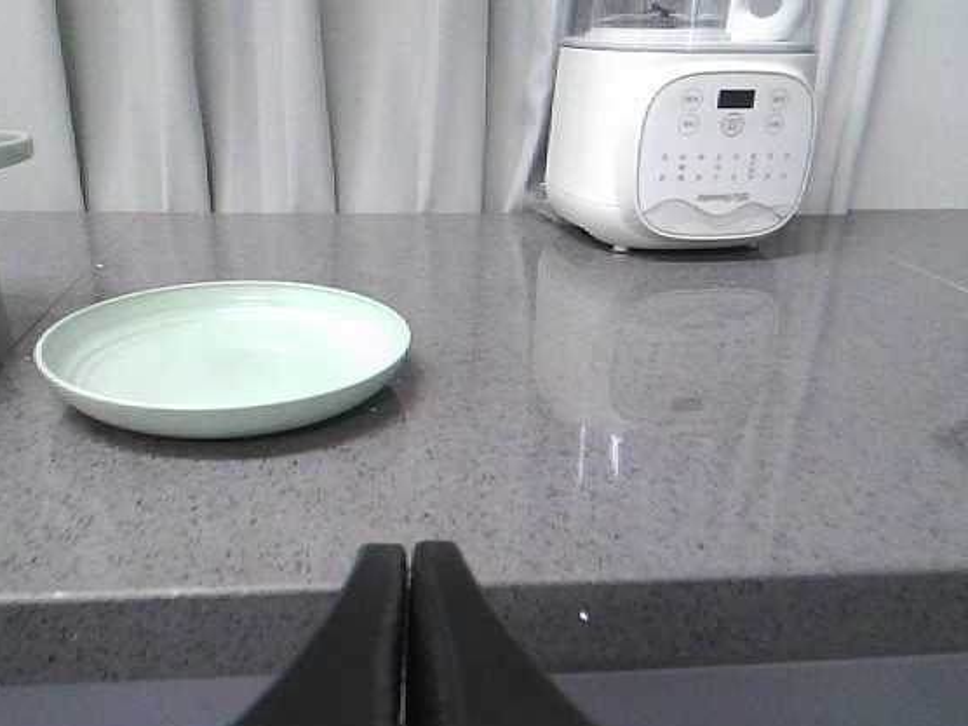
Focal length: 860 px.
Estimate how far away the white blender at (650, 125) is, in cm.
72.2
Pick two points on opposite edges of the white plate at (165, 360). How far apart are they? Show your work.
Actual span ≈ 18.4 cm
Opposite edges: (35, 360), (403, 360)
Span in pixels = 403 − 35 = 368 px
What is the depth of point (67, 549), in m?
0.332
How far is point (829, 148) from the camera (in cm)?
90.9
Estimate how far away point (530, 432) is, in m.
0.433
